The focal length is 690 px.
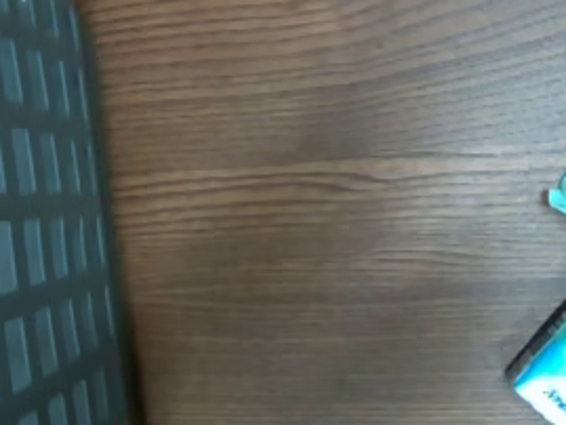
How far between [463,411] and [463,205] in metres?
0.114

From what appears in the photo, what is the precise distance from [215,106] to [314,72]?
5.9 centimetres

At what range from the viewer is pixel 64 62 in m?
0.343

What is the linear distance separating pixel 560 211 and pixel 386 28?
13.5cm

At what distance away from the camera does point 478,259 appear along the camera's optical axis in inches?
14.22

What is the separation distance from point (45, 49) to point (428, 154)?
19.4cm

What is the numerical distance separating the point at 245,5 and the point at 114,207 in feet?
0.444

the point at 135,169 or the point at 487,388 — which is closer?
the point at 487,388

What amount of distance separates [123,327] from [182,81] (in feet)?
0.466

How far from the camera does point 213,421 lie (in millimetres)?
397

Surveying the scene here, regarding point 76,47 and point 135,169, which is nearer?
point 76,47

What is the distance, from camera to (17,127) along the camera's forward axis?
11.17 inches

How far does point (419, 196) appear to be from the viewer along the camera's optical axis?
36.7 centimetres

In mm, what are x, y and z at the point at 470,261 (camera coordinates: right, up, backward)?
(102, -27, -362)

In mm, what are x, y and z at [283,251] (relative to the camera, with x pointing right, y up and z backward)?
(1, -22, -384)

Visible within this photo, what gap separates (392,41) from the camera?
1.206ft

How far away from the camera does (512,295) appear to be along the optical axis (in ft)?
1.174

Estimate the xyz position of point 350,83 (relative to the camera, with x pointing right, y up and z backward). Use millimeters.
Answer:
(37, 70, -373)

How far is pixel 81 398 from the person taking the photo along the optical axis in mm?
307

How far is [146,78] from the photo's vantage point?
398mm
